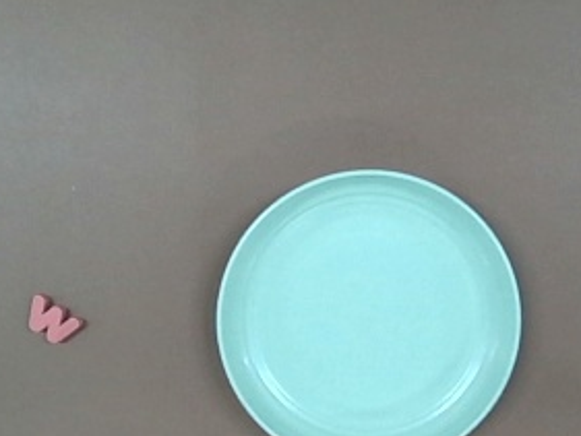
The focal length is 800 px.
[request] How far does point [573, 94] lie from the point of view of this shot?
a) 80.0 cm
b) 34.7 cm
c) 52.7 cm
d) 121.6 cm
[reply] c
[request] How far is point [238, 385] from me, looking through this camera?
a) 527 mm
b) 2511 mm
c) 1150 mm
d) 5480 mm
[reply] a
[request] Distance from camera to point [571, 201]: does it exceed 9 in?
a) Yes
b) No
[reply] a
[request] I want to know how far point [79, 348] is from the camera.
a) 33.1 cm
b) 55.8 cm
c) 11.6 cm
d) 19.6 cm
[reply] b
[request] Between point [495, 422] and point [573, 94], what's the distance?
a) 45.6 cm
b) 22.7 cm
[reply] b
